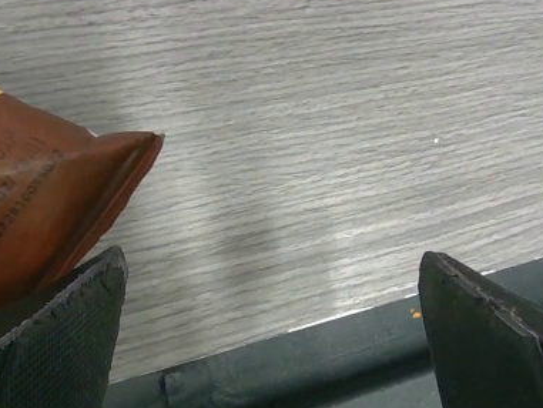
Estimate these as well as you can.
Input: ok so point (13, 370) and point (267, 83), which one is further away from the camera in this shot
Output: point (267, 83)
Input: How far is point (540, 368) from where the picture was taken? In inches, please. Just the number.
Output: 3.3
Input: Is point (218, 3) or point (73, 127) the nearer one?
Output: point (73, 127)
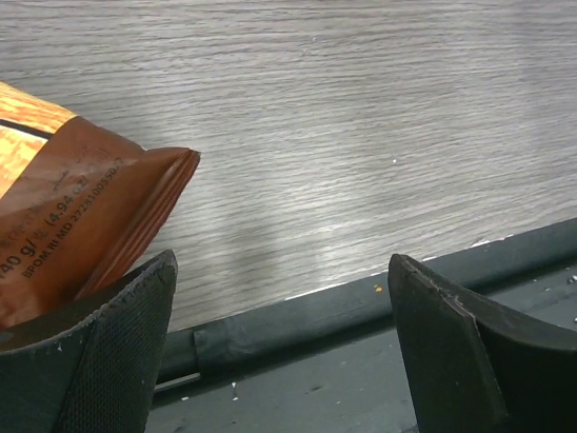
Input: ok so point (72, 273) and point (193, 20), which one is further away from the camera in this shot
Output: point (193, 20)
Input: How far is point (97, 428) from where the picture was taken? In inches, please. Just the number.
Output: 3.5
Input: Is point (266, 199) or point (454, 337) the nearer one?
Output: point (454, 337)
